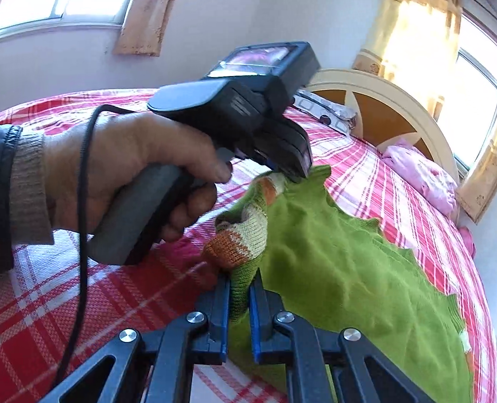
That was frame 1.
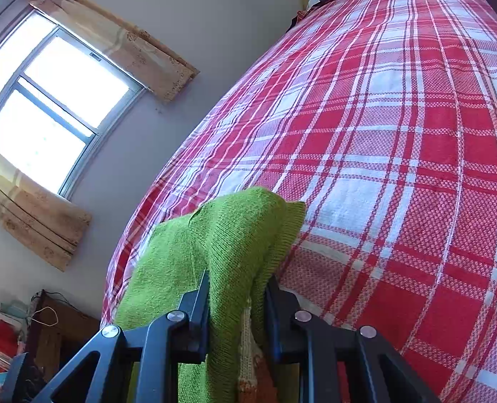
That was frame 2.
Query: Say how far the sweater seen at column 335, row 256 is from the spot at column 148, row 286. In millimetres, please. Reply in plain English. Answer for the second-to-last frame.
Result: ~174 millimetres
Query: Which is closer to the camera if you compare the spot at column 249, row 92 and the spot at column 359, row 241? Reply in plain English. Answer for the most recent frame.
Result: The nearer one is the spot at column 359, row 241.
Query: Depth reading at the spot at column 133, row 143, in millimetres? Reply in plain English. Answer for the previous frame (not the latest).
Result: It's about 101 millimetres away.
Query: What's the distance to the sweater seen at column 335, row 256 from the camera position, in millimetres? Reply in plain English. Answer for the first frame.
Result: It's about 207 millimetres away.
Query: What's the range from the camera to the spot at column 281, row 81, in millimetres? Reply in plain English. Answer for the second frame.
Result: The spot at column 281, row 81 sits about 362 millimetres away.
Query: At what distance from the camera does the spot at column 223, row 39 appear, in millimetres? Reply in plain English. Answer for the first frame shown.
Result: I'd say 1541 millimetres.
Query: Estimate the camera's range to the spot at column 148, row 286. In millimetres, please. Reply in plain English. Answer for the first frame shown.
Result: Approximately 134 millimetres.
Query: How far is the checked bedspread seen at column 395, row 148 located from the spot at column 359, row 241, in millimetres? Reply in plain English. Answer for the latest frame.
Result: It comes to 77 millimetres.
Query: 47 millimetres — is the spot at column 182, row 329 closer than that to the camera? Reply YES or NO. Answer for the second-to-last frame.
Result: NO
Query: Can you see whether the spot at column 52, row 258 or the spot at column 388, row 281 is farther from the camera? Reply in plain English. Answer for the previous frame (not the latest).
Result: I think the spot at column 388, row 281.
